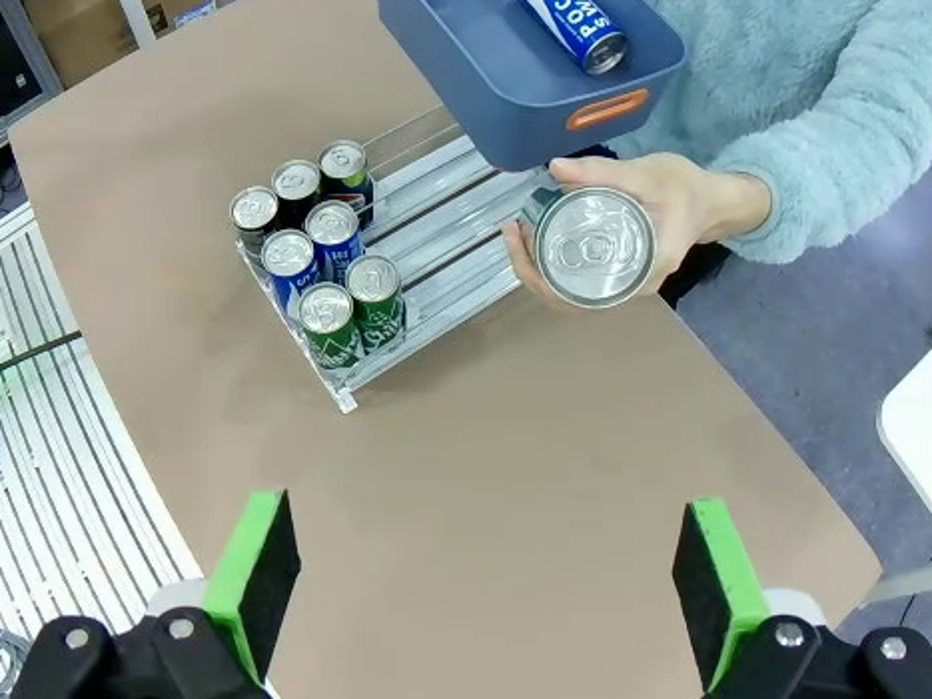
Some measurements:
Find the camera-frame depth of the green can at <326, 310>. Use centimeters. That's 64.9 centimeters.
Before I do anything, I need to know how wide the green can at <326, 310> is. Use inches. Just about 1.9 inches.
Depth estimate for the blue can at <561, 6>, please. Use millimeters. 642 millimeters or so.
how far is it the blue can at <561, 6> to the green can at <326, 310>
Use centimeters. Best guess: 36.4 centimeters.
